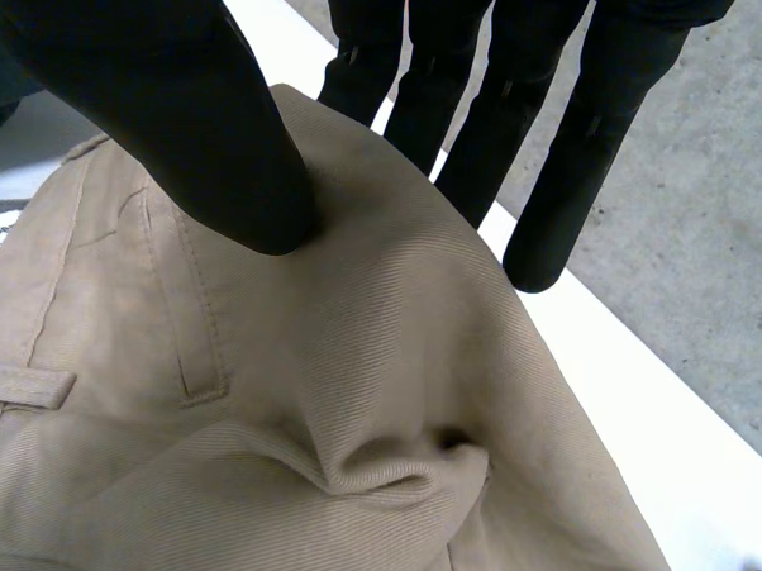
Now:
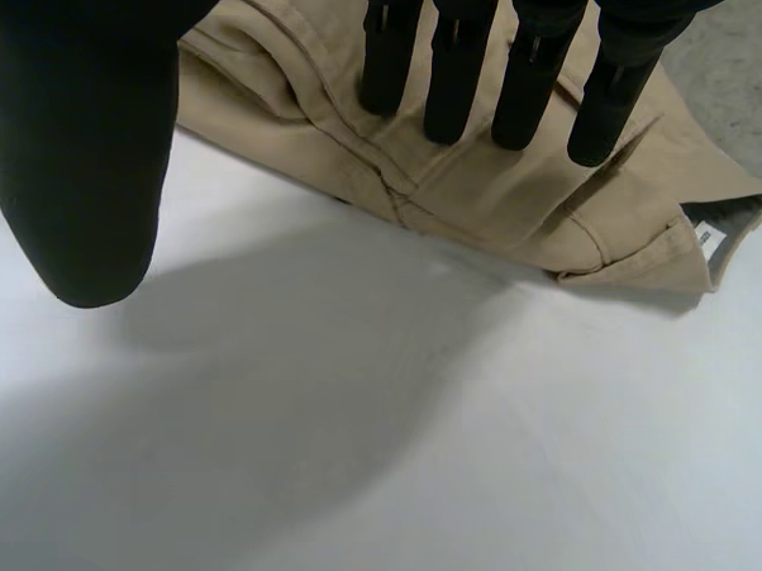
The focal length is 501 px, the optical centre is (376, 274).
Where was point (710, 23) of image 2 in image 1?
[543, 154]
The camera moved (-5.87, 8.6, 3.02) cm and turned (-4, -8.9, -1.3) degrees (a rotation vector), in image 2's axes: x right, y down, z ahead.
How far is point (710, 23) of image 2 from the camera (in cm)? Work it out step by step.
In image 1: (543, 154)
Lens distortion: small
Corrected for the turn = (543, 154) rotated by (4, 8.9, 1.3) degrees = (643, 112)
Parallax in y = 112 - 23 = 89 px
Pixels from centre = 112 - 274 = -162 px
Depth = (focal length · move down - pixels from centre · move ahead) / parallax = (501 · 8.6 - (-162) · 3.02) / 89 = (4308.6 - (-489.24)) / 89 = 4797.84 / 89 = 53.9 cm
